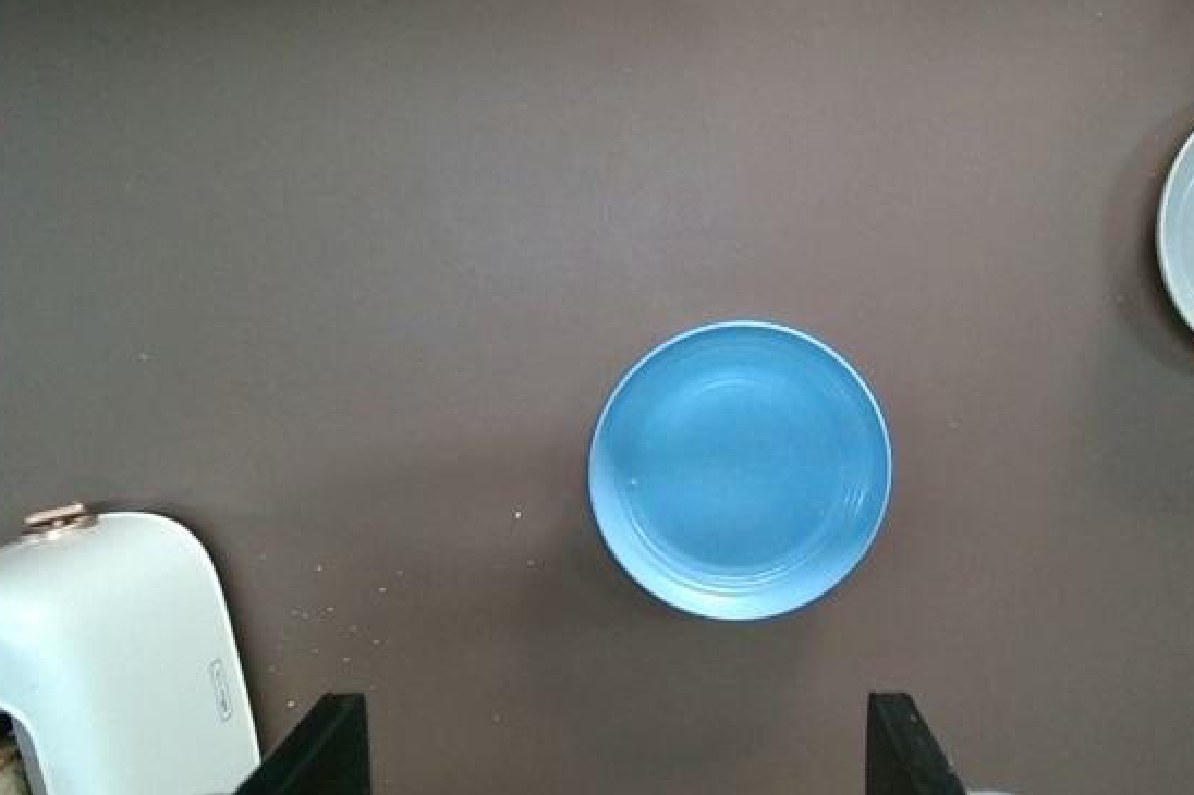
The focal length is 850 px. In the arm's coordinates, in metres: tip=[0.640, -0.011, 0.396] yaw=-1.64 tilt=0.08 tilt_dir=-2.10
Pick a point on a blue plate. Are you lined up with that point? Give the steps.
Blue plate: pixel (741, 471)
Spot straight below the gripper: (617, 413)
Gap right in the image ≈ 0.081 m
Gap up in the image ≈ -0.043 m
Image right, in the arm's axes = (cos(yaw), sin(yaw)) = (cos(-1.64), sin(-1.64)) = (-0.069, -0.998)
Image up, in the arm's axes = (-sin(yaw), cos(yaw)) = (0.998, -0.069)
Move = gap right · image right + gap up · image up = 0.081 · (-0.069, -0.998) + (-0.043) · (0.998, -0.069) = (-0.049, -0.078) m
Goal = tip + move = (0.640, -0.011) + (-0.049, -0.078) = (0.591, -0.089) m
Length of the move = √((-0.049)² + (-0.078)²) = 0.092 m
Lined up (within 0.02 m)? 0.092 ≥ 0.02, so no
